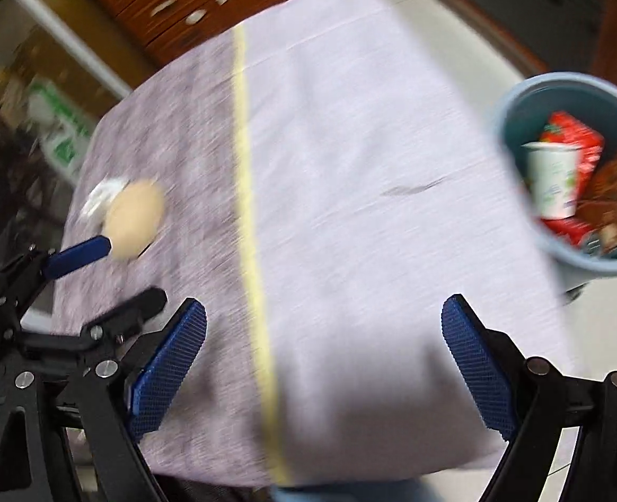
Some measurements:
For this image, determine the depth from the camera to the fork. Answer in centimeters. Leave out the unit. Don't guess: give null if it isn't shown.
null
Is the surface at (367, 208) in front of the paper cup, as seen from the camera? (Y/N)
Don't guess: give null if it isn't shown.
Y
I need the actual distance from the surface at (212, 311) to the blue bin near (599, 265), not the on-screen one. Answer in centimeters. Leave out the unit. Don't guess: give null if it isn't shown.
32.9
